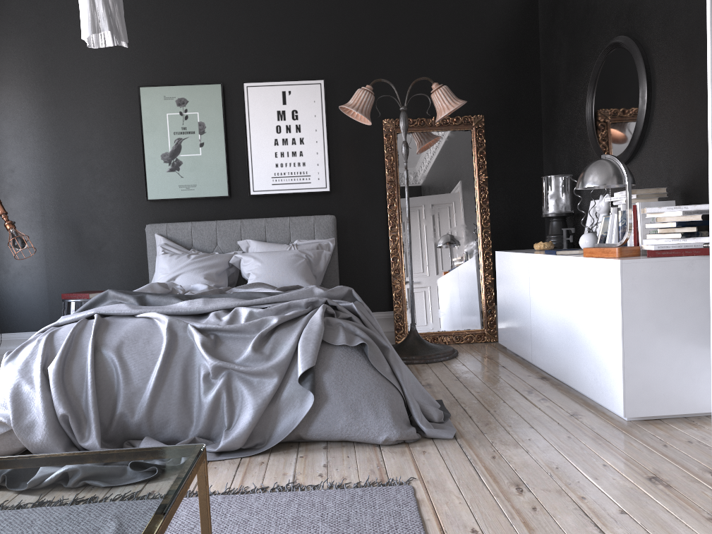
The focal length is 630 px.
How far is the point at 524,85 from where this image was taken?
614cm

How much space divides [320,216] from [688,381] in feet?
11.6

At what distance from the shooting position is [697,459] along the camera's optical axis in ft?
9.14

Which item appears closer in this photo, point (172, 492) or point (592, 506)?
point (172, 492)

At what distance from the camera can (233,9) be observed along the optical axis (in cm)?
597

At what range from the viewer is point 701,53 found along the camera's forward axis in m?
3.57

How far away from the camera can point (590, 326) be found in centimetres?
367

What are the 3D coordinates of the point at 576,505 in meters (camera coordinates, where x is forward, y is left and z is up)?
(2.39, -0.85, -0.92)

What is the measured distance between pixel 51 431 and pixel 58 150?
3.71 metres

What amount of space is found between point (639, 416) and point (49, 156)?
5453 mm

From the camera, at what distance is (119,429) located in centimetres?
322

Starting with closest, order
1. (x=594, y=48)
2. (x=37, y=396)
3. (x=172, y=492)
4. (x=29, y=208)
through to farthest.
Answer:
(x=172, y=492) → (x=37, y=396) → (x=594, y=48) → (x=29, y=208)

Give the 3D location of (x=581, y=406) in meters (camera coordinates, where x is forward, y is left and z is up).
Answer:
(3.70, -1.34, -0.83)

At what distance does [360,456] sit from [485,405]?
1.10m

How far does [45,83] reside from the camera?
5.91 meters

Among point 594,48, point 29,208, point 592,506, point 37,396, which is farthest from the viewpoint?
point 29,208

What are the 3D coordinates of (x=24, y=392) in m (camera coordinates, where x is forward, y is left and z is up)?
(3.20, 1.70, -0.64)

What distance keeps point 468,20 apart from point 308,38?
5.10ft

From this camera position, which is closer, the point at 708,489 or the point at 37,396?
the point at 708,489

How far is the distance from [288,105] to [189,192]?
1.26 meters

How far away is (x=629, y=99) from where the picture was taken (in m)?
4.36

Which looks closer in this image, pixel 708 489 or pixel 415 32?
pixel 708 489

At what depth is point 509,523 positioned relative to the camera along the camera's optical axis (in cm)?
227
